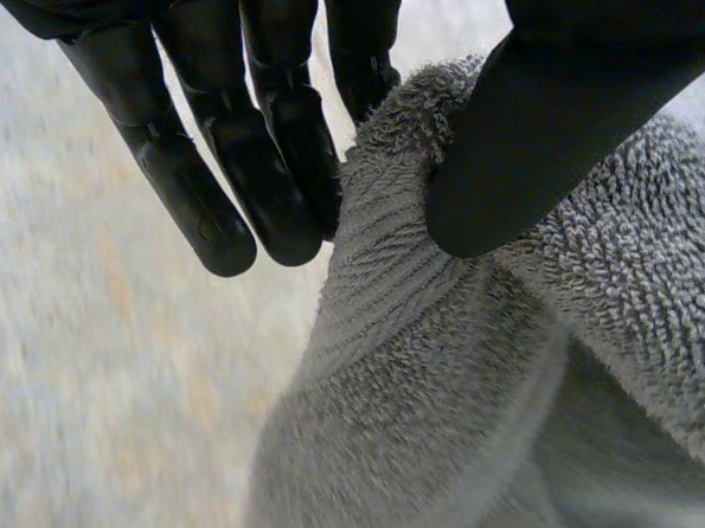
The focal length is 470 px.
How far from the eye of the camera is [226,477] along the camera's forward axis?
46.8cm

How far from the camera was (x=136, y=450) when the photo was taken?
45.3 cm

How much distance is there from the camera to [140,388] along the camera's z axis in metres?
0.46

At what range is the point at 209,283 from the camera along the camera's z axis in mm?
478

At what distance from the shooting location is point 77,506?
44.2 cm
